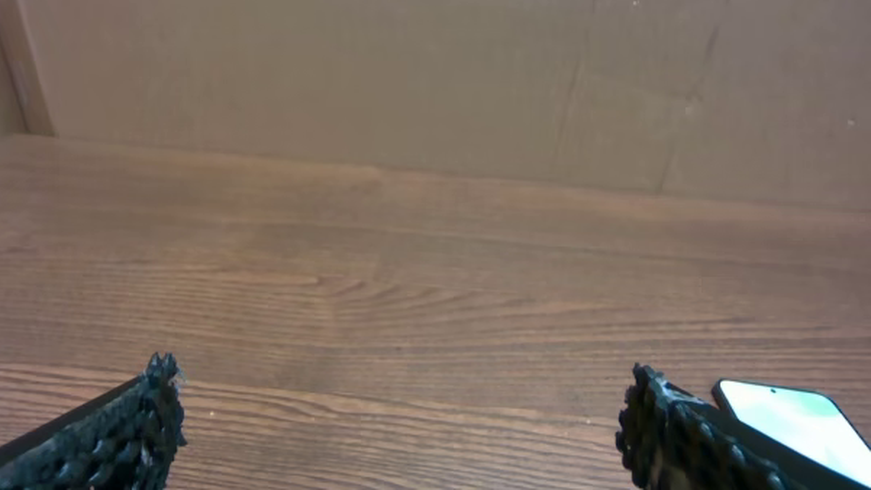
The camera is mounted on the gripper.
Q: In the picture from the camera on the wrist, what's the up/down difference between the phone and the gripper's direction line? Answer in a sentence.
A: I'd say 168 mm down.
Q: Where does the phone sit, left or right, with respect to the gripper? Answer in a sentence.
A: The answer is right.
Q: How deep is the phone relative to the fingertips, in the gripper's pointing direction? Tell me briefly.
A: Around 148 mm forward.
